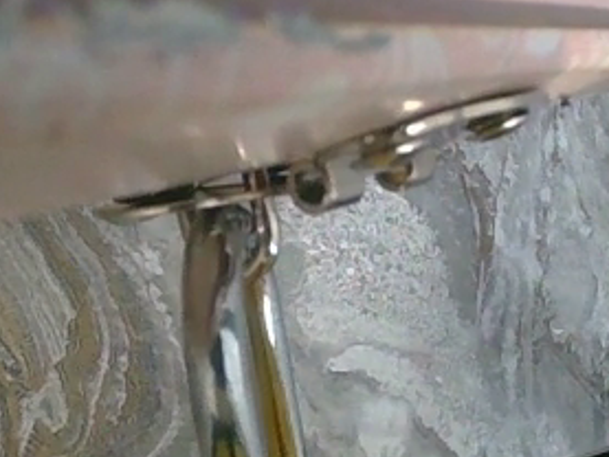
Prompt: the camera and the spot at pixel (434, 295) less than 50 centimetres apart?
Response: yes

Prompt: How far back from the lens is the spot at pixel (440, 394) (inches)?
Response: about 9.6 inches

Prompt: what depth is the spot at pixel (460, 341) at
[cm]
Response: about 26.1 centimetres

